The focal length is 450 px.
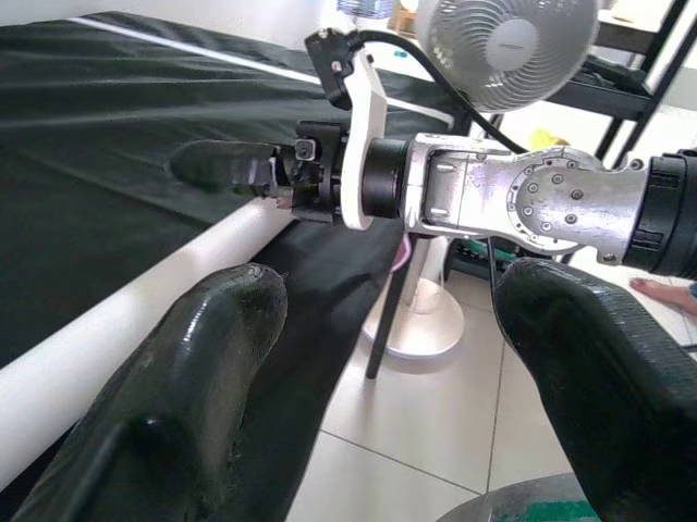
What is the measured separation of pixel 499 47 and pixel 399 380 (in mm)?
749

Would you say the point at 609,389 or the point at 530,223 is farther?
the point at 530,223

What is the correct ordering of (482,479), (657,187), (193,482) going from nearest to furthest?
(193,482) < (657,187) < (482,479)

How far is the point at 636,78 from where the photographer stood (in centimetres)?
90.9

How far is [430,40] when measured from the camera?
728 mm

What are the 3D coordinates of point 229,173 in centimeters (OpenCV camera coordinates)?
(-7.7, -5.5, 27.4)

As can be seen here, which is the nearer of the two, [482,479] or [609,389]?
[609,389]

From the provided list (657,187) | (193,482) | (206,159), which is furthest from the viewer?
(206,159)

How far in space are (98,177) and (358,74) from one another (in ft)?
0.765

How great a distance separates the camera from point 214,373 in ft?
0.216

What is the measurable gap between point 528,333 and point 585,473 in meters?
0.027

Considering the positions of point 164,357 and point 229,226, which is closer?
point 164,357

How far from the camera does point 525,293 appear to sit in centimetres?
8.9

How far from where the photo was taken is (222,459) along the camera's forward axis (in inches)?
2.66

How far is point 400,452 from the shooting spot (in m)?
0.932

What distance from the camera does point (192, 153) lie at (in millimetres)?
296

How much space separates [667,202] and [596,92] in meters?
0.824

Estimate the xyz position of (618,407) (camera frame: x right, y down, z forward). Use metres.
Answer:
(0.038, 0.021, 0.063)

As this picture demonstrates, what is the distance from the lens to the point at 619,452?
0.063 meters

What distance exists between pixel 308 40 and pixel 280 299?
0.197 metres

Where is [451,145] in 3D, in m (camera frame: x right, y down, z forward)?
(0.054, -0.063, 0.240)

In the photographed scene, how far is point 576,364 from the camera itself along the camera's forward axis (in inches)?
2.85
